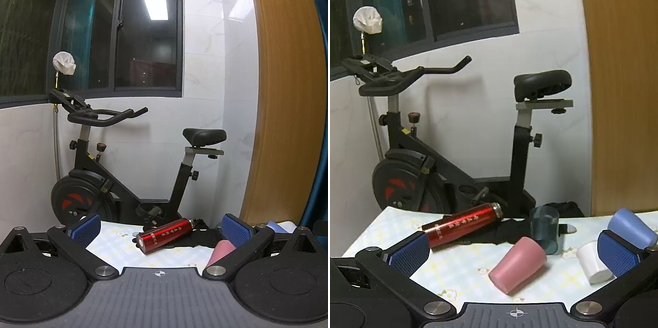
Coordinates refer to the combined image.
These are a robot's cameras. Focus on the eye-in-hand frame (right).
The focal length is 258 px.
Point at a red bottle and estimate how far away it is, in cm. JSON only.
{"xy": [464, 224], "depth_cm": 60.8}
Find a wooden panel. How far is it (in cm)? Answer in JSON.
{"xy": [646, 69], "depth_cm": 45.6}
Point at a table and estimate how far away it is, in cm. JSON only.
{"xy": [464, 272], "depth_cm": 51.7}
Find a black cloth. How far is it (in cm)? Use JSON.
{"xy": [505, 235], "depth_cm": 61.1}
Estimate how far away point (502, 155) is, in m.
1.251
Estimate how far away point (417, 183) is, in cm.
101.3
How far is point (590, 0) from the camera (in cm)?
40.7
